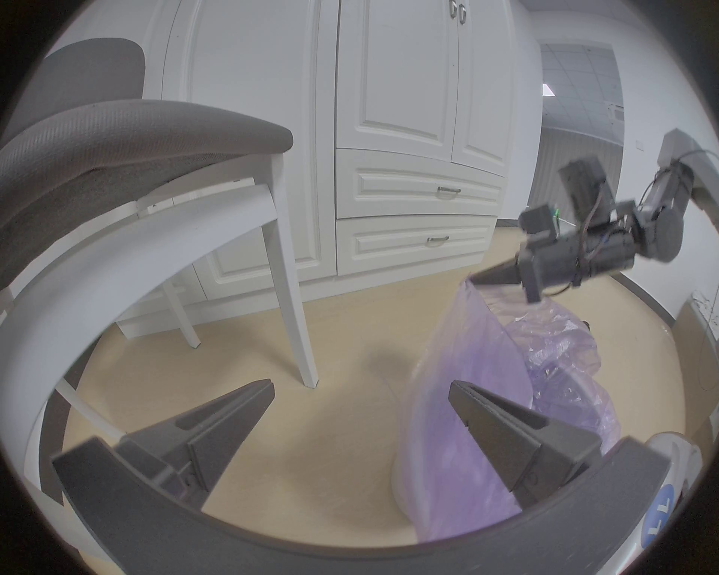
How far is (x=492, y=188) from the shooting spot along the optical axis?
665mm

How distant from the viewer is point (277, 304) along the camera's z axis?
1.937ft

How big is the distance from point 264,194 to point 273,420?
38.6cm

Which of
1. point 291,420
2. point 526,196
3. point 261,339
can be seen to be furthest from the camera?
point 526,196

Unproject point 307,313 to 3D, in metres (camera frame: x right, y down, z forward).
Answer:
(-0.160, 0.079, 0.588)

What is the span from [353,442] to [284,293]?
28.8cm

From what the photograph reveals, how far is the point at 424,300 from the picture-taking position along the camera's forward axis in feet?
2.15

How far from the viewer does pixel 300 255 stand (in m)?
0.53

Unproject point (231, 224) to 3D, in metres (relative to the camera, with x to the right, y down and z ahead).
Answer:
(-0.102, -0.051, 0.134)

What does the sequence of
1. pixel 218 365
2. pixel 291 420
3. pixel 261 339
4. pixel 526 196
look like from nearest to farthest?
pixel 291 420 → pixel 218 365 → pixel 261 339 → pixel 526 196

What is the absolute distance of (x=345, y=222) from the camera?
0.53 m

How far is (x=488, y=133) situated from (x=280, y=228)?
841mm

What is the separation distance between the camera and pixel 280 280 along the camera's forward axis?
236mm

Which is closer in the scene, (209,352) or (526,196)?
(209,352)

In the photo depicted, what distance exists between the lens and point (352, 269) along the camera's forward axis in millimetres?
624

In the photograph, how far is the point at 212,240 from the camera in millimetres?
117

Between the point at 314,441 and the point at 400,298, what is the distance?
0.49m

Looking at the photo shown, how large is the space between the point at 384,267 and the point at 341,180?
32.1cm

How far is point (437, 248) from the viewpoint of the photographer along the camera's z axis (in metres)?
0.73

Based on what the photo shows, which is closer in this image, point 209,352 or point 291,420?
point 291,420

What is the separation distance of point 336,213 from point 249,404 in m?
0.50

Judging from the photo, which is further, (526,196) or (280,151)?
(526,196)

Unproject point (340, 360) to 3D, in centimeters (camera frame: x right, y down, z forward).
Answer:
(-4.4, 17.3, 44.8)
